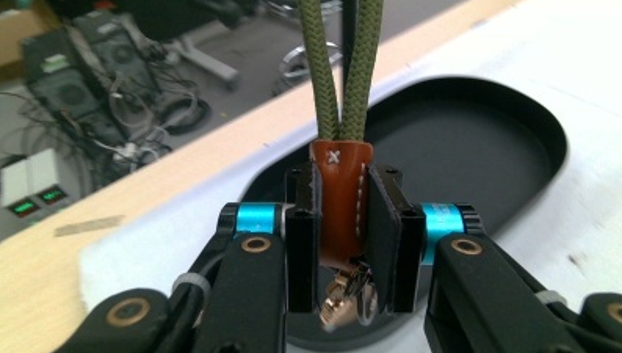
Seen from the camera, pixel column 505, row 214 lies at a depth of 0.264 meters.
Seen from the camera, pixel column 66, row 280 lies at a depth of 0.296 meters.
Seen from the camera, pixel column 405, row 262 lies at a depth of 0.077 meters.
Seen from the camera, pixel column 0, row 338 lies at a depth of 0.268 meters.
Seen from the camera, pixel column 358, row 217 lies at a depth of 0.096 meters.
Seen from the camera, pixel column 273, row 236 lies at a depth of 0.073 meters.
